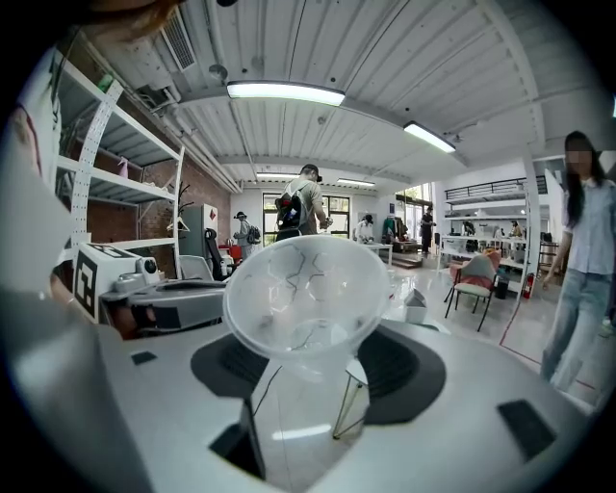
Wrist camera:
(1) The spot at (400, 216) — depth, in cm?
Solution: 545.7 centimetres
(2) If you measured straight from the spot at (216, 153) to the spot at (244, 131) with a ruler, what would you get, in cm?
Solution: 112.0 centimetres
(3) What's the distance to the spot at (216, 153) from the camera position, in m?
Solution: 2.600 metres
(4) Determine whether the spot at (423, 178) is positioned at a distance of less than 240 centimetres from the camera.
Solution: no
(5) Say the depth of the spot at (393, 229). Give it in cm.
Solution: 549.4 centimetres
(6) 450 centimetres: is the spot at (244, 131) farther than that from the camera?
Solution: no
